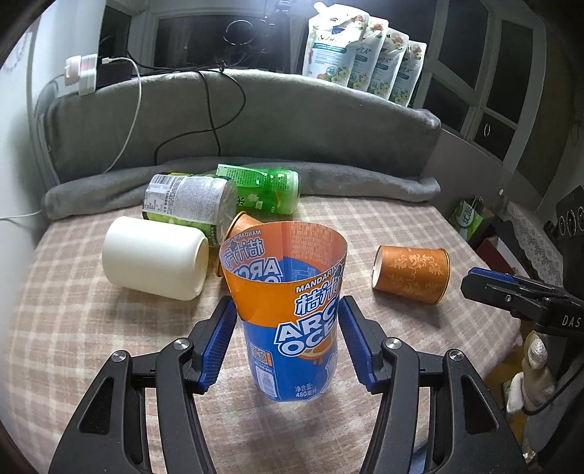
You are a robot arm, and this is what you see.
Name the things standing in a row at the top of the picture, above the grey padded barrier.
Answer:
They are printed pouches.
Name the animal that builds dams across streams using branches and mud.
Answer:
The beaver builds dams from branches and mud.
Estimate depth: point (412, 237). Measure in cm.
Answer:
Looking through the camera, point (412, 237) is about 35.2 cm away.
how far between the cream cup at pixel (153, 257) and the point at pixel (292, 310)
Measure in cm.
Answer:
The Euclidean distance from the cream cup at pixel (153, 257) to the point at pixel (292, 310) measures 13.7 cm.
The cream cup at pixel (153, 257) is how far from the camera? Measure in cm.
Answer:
The z-distance from the camera to the cream cup at pixel (153, 257) is 16.4 cm.
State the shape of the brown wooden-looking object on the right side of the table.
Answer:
A cylinder
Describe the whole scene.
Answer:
Two black gripper fingers reach over a table with a checked cloth, on either side of an upright blue and orange container. Behind it are a white cup, wooden-looking cylinders, a silver and green can and a green bottle or can, mostly lying on their sides. A grey padded barrier runs along the back, with several printed pouches above it and windows beyond.
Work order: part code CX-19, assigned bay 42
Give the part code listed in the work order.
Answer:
The part code is CX-19.
